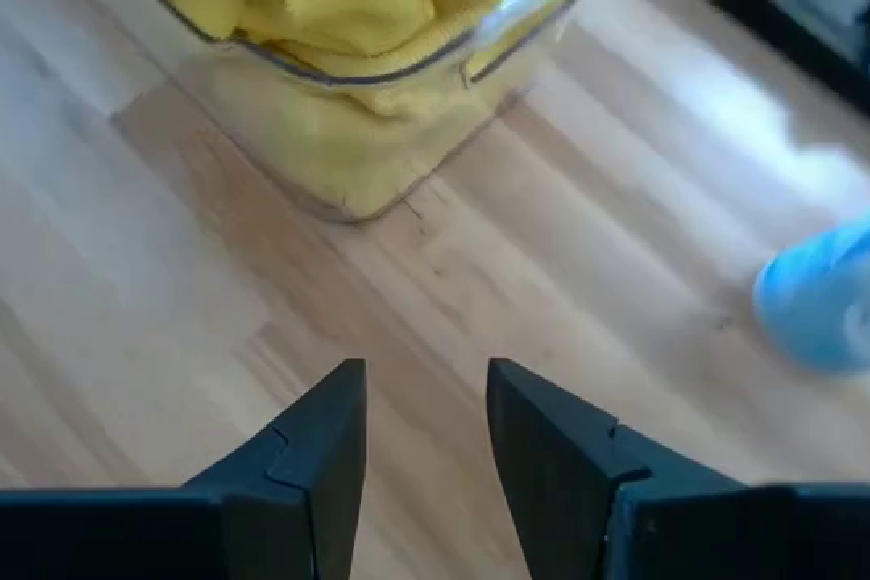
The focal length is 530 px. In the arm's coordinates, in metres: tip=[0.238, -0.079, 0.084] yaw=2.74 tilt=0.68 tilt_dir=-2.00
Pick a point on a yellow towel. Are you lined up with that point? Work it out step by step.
Yellow towel: pixel (348, 126)
Spot straight below the gripper: (408, 419)
Offset right in the image ≈ -0.022 m
Offset up in the image ≈ 0.101 m
Image right, in the arm's axes = (cos(yaw), sin(yaw)) = (cos(2.74), sin(2.74)) = (-0.920, 0.391)
Image up, in the arm's axes = (-sin(yaw), cos(yaw)) = (-0.391, -0.920)
Move = offset right × image right + offset up × image up = -0.022 × (-0.920, 0.391) + 0.101 × (-0.391, -0.920) = (-0.019, -0.102) m
Target = tip + move = (0.238, -0.079) + (-0.019, -0.102) = (0.219, -0.181) m
Distance to move = √((-0.019)² + (-0.102)²) = 0.104 m
Lined up (within 0.02 m)? 0.104 ≥ 0.02, so no
